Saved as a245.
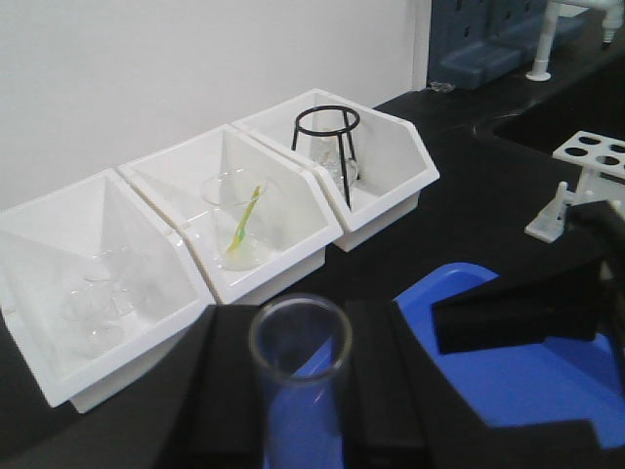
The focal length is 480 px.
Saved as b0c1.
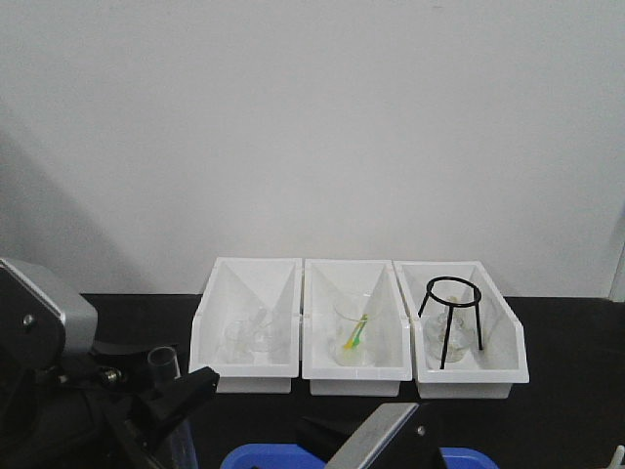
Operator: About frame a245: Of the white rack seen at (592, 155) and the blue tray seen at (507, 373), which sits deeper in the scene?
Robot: The white rack, it's more distant.
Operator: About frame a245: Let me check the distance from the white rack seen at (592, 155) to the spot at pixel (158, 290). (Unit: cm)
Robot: approx 49.9 cm
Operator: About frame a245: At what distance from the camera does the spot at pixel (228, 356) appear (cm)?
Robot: Close to 9.5 cm.
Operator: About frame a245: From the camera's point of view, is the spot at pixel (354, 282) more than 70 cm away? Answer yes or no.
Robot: No
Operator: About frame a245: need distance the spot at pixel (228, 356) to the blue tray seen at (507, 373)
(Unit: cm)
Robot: Approximately 41.5 cm.
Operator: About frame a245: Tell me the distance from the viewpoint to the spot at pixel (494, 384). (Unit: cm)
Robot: Close to 43.1 cm.
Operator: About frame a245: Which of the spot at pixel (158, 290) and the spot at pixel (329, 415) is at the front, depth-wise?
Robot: It looks like the spot at pixel (329, 415) is nearer.
